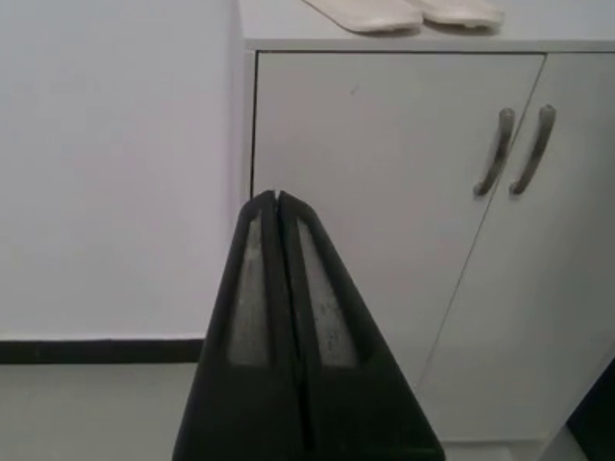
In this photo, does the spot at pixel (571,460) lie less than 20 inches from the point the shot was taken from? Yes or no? no
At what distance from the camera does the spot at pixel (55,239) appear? 27.5 inches or so.
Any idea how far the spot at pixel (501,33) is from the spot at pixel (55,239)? They're about 23.9 inches apart.
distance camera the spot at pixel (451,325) 22.6 inches.
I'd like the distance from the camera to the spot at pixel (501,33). Depth: 15.8 inches.
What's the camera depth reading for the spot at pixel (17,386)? Around 31.4 inches.
